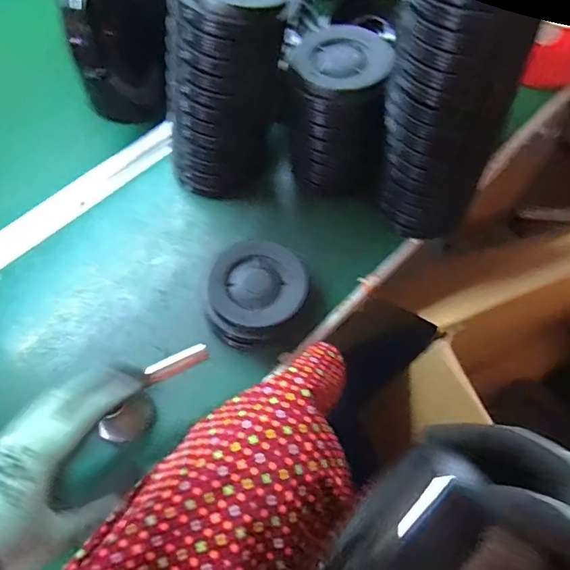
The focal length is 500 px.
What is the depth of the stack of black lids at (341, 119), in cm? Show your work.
Endpoints: (341, 24), (341, 195)
Real size ≈ 21.2 cm
Apparent size = 195 − 24 = 171 px
Depth = focal length × real size ÷ apparent size = 500 × 21.2 ÷ 171 = 62.0 cm
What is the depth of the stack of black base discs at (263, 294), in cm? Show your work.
Endpoints: (251, 240), (251, 347)
Real size ≈ 12.2 cm
Apparent size = 347 − 240 = 107 px
Depth = focal length × real size ÷ apparent size = 500 × 12.2 ÷ 107 = 57.0 cm
